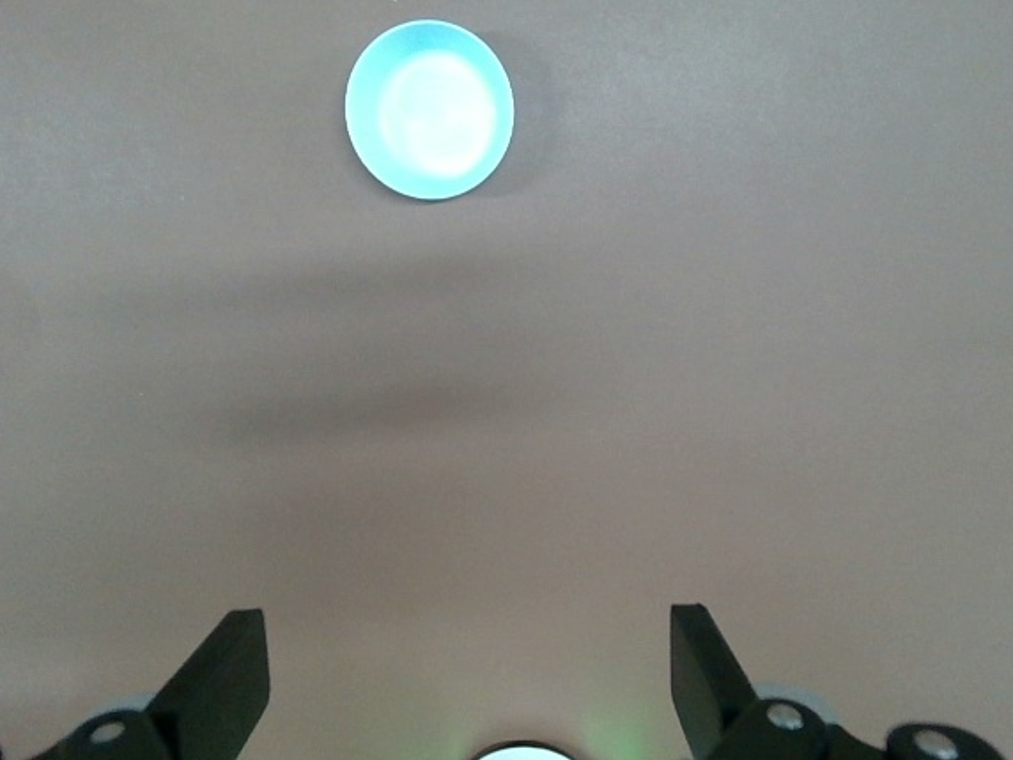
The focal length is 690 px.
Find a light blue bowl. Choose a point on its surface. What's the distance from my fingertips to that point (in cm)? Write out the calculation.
Where the fingertips would meet: at (469, 617), depth ~ 16.4 cm
Light blue bowl: at (429, 100), depth ~ 51.8 cm
Ahead = object depth - fingertip depth = 51.8 - 16.4 = 35.4 cm
Right of the fingertips ~ -5.4 cm
Down from the fingertips ~ -26.3 cm
Distance = sqrt(ahead**2 + right**2 + down**2) = sqrt(35.4**2 + (-5.4)**2 + (-26.3)**2) = 44.4 cm
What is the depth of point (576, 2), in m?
0.500
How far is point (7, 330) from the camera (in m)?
0.571
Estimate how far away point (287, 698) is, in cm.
65.9
